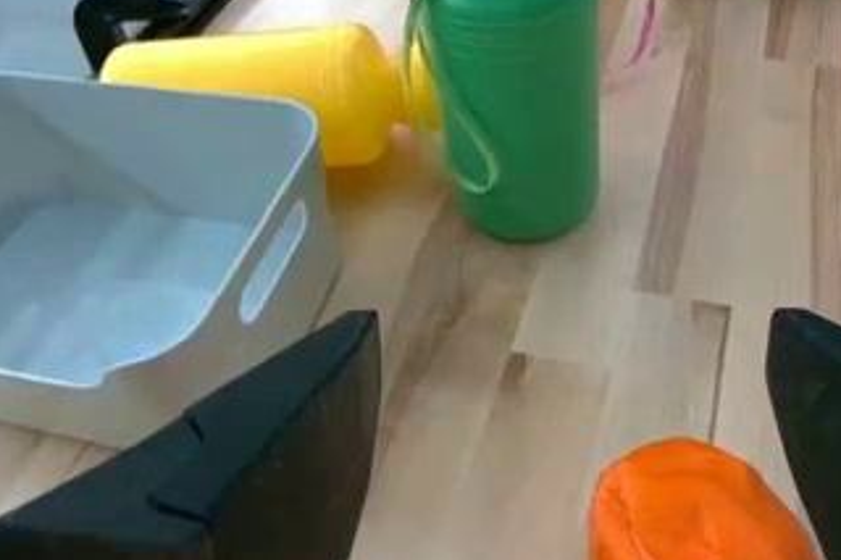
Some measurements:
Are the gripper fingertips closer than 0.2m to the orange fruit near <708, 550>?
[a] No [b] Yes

[b]

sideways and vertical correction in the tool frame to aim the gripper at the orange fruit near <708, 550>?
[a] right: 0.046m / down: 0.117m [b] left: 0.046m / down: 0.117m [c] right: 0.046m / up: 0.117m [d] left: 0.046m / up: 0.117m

[a]

